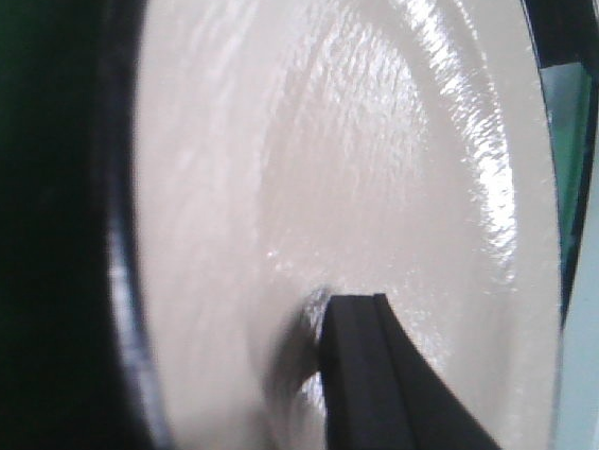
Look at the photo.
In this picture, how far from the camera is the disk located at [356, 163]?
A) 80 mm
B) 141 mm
B
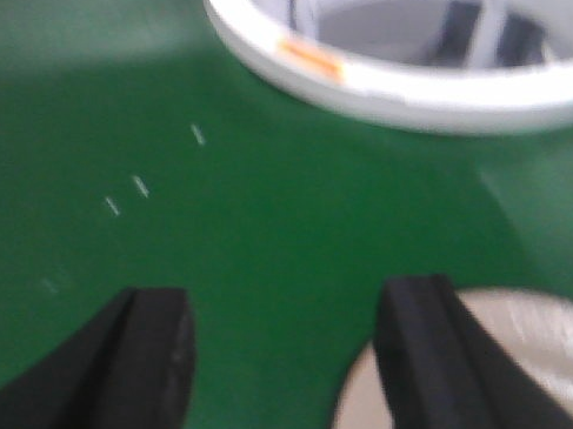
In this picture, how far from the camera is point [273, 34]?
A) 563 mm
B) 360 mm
A
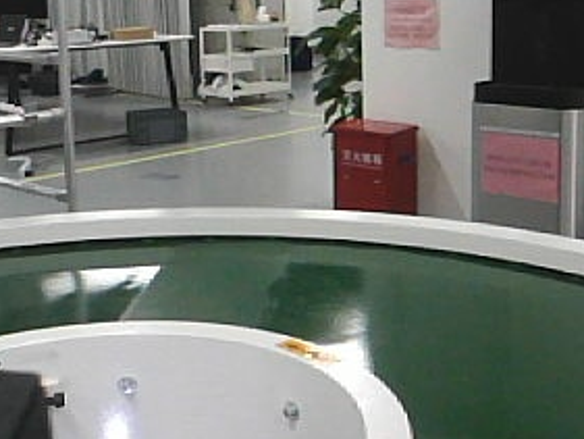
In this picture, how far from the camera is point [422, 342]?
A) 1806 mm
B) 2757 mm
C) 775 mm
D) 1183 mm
D
